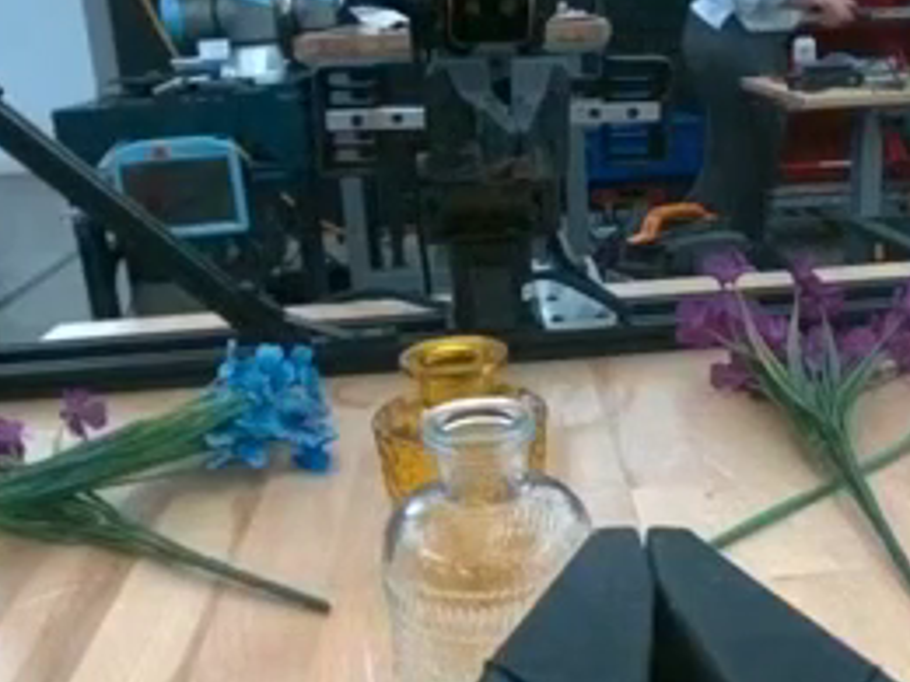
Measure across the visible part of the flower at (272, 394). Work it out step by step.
Real size ~ 5.9 cm
Edge pixels: (270, 448), (274, 346)
Apparent size = sqrt((274 - 270)**2 + (448 - 346)**2) = 102 px
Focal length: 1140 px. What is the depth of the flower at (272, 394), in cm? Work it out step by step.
Depth = focal length * real size / apparent size = 1140 * 5.9 / 102 = 65.9 cm
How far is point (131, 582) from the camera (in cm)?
50.7
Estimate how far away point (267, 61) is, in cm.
268.5
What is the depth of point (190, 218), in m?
2.699
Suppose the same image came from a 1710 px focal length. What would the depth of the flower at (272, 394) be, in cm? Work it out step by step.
Depth = focal length * real size / apparent size = 1710 * 5.9 / 102 = 98.9 cm
